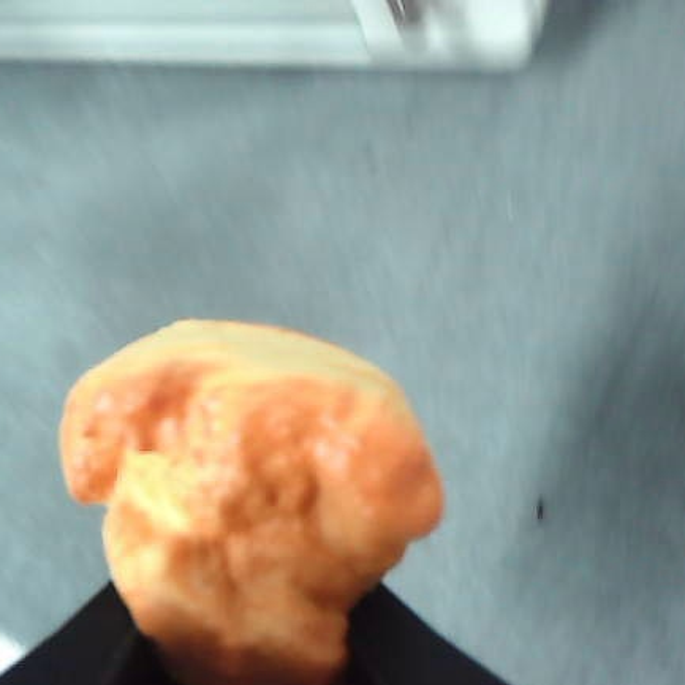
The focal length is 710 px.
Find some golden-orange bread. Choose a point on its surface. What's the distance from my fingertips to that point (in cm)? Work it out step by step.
Where the fingertips would meet: at (246, 548), depth ≈ 12.3 cm
Golden-orange bread: at (252, 492), depth ≈ 8.0 cm
Forward = object depth − fingertip depth = 8.0 − 12.3 = -4.3 cm
Right of the fingertips ≈ 0.0 cm
Down from the fingertips ≈ -1.7 cm
Straight-line distance = √(forward² + right² + down²) = √((-4.3)² + 0.0² + (-1.7)²) = 4.6 cm
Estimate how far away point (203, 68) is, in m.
0.37
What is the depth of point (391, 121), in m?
0.32
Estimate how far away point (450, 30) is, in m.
0.27
